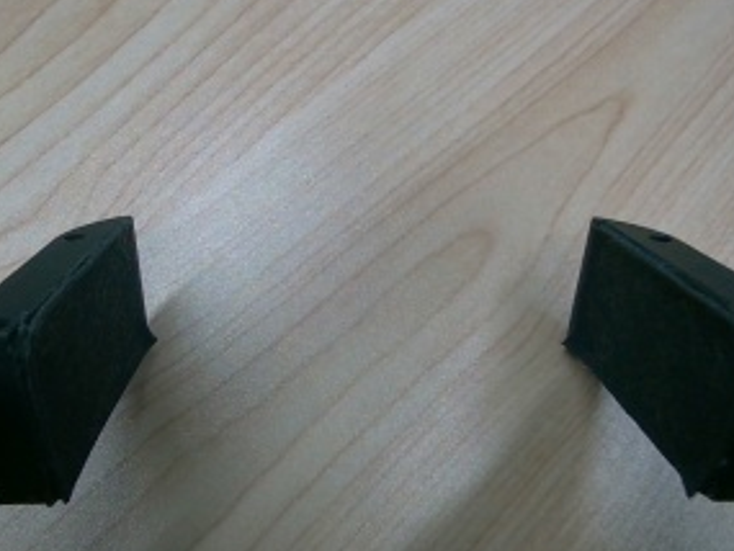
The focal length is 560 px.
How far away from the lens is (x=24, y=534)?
8.7 centimetres

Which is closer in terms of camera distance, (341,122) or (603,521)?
(603,521)

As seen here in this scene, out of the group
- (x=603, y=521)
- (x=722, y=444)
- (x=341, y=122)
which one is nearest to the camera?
(x=722, y=444)

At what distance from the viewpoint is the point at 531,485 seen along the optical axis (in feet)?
0.32

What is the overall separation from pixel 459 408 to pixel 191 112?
0.08m

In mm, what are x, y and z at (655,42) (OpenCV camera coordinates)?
(70, -57, 141)

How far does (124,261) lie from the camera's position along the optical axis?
0.08 m

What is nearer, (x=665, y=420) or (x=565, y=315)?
(x=665, y=420)

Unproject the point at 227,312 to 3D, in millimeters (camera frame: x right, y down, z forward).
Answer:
(-27, 7, 105)

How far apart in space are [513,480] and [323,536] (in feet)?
0.11

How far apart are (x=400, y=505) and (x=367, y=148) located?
0.07m

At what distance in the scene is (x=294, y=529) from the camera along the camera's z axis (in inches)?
3.62

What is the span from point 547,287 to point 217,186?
70 millimetres

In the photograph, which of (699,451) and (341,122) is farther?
(341,122)

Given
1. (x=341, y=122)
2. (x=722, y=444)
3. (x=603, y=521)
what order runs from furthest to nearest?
1. (x=341, y=122)
2. (x=603, y=521)
3. (x=722, y=444)

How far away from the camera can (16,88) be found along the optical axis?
11.8cm

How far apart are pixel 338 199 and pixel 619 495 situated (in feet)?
0.25

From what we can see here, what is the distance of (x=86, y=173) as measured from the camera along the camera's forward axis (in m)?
0.11

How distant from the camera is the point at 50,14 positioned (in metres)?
0.13

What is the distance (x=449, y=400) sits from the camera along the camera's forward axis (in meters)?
0.10

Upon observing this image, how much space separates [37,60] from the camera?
0.398ft

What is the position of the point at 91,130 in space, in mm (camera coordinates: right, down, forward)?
(-60, -32, 116)

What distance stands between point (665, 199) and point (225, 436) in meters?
0.10
